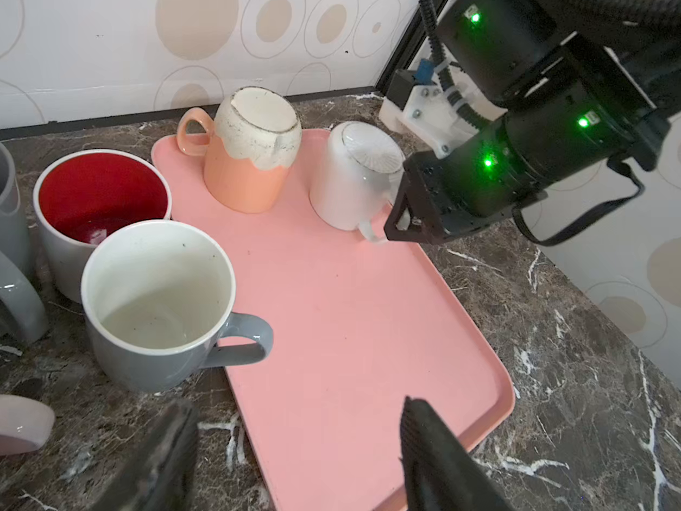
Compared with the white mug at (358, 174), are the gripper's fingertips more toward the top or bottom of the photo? Bottom
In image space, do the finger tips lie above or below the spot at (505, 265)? Below
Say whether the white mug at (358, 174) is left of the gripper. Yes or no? No
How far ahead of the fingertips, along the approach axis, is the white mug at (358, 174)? 290 mm
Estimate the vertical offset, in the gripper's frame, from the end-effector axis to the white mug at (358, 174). Down: 48 mm
